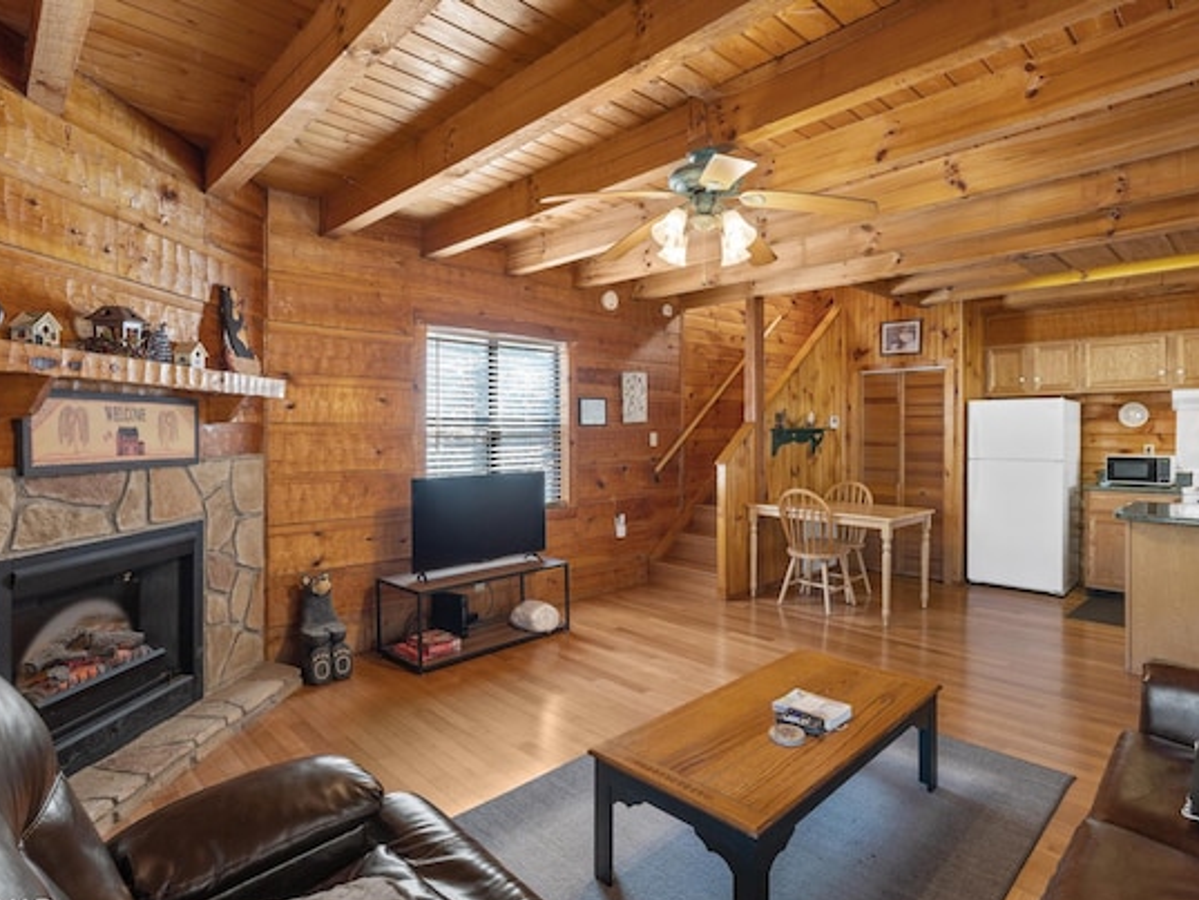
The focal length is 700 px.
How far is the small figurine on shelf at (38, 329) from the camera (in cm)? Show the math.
Endpoints: (9, 324), (62, 330)
Physical size ≈ 17.6 cm
Apparent size = sqrt((62 - 9)^2 + (330 - 324)^2) = 53 px
Distance from the camera = focal length * physical size / apparent size = 700 * 17.6 / 53 = 232.5 cm
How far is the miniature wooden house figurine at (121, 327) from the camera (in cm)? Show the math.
Endpoints: (88, 336), (148, 336)
Physical size ≈ 22.2 cm
Apparent size = 148 - 88 = 60 px
Distance from the camera = focal length * physical size / apparent size = 700 * 22.2 / 60 = 259.0 cm
